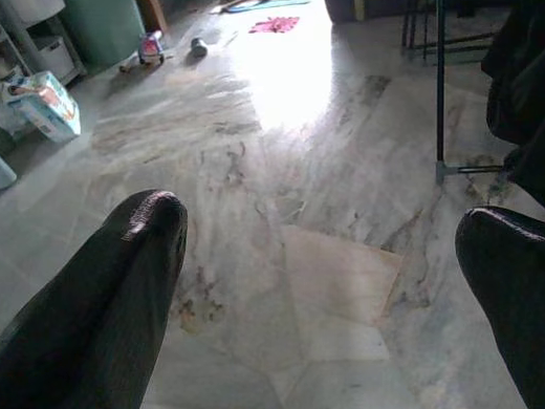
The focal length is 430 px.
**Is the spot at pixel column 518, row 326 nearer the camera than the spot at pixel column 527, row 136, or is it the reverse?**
the spot at pixel column 518, row 326

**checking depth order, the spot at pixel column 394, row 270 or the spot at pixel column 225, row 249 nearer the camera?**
the spot at pixel column 394, row 270

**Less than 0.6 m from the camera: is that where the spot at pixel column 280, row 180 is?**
no

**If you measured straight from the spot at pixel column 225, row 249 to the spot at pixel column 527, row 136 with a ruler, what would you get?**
about 0.74 m

